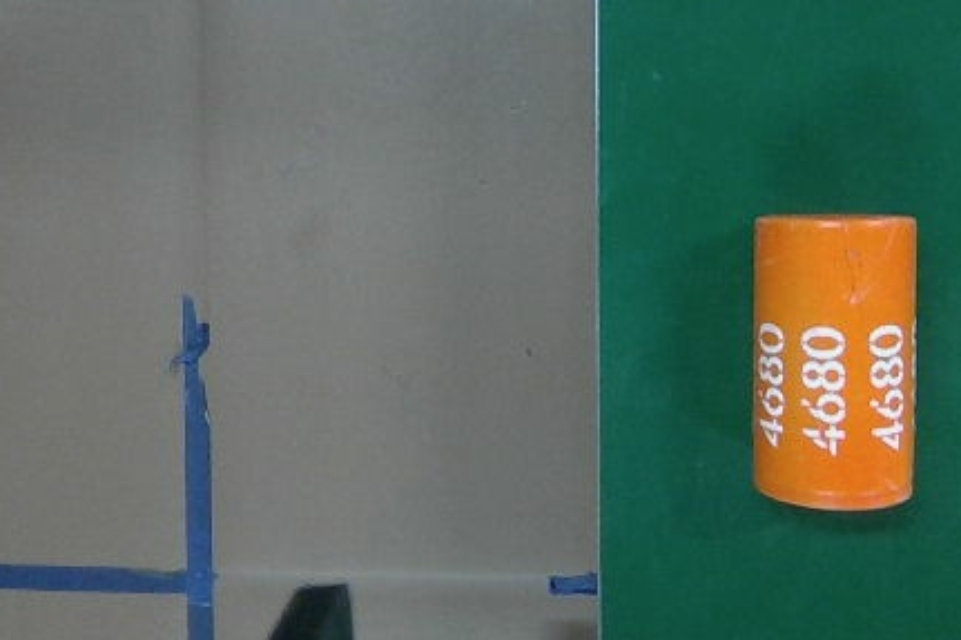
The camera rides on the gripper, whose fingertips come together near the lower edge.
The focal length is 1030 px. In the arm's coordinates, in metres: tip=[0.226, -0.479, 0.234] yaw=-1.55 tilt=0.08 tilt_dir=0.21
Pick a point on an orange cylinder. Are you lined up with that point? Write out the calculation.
Orange cylinder: at (832, 360)
Going straight down, the gripper lands at: (636, 414)
Gap right in the picture ≈ 0.054 m
Gap up in the picture ≈ 0.021 m
Picture right, in the arm's axes = (cos(yaw), sin(yaw)) = (cos(-1.55), sin(-1.55)) = (0.021, -1.000)
Picture up, in the arm's axes = (-sin(yaw), cos(yaw)) = (1.000, 0.021)
Move = gap right × picture right + gap up × picture up = 0.054 × (0.021, -1.000) + 0.021 × (1.000, 0.021) = (0.022, -0.054) m
New position = tip + move = (0.226, -0.479) + (0.022, -0.054) = (0.248, -0.533) m
Length of the move = √(0.022² + (-0.054)²) = 0.058 m
Lined up (within 0.02 m)? 0.058 ≥ 0.02, so no
